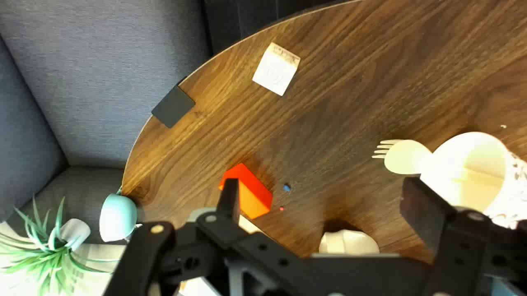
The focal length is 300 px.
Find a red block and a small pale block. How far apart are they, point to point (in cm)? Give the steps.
Red block: at (251, 193), depth ≈ 33.8 cm
Small pale block: at (276, 69), depth ≈ 26.6 cm
Gap across the image ≈ 12.3 cm
Depth gap = 33.8 − 26.6 = 7.2 cm
Total distance = √(gap across the image² + depth gap²) = √(12.3² + 7.2²) = 14.3 cm
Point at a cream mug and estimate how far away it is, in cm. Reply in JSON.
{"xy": [350, 242], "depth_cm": 35.0}
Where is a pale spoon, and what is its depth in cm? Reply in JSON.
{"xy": [405, 157], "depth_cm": 32.5}
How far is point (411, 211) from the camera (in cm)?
14.9
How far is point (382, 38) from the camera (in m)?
0.267
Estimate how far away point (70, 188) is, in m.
1.083
